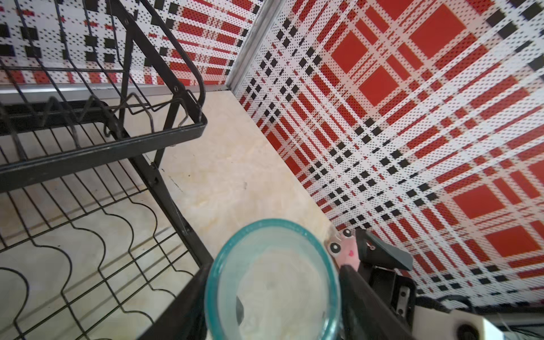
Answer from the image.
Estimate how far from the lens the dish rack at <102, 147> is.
126 mm

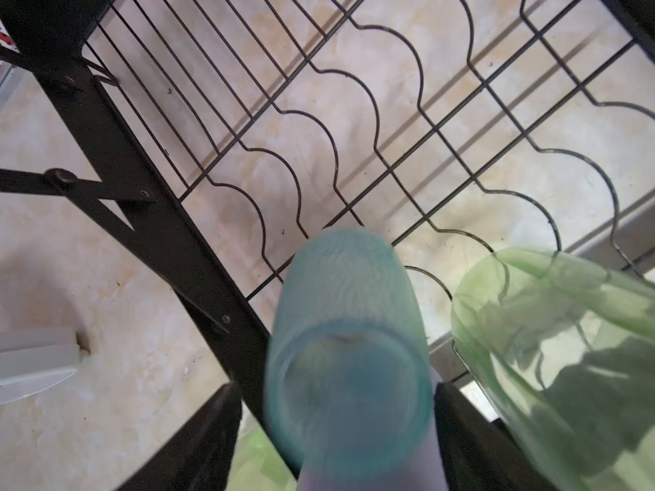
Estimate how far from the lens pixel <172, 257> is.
179 mm

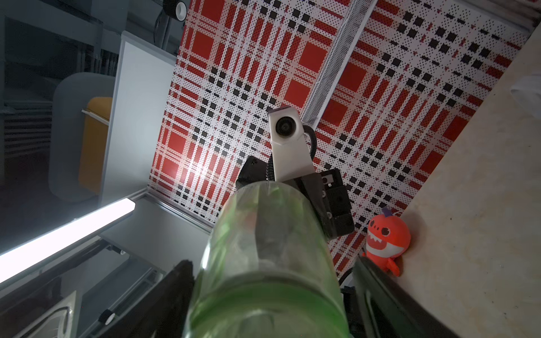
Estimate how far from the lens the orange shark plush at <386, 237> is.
517 mm

